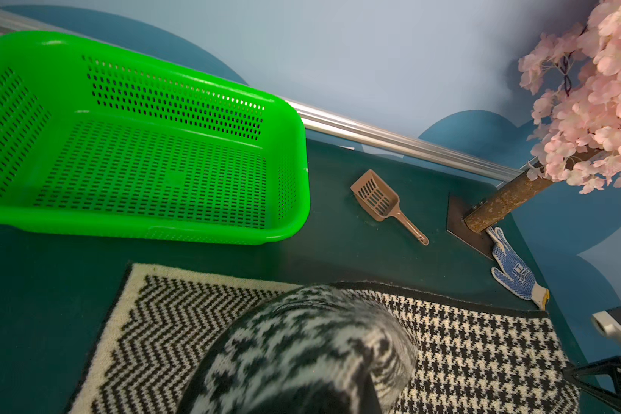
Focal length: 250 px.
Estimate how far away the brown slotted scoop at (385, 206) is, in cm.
49.5
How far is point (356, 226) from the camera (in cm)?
48.8
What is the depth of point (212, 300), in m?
0.332
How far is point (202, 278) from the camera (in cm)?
34.0
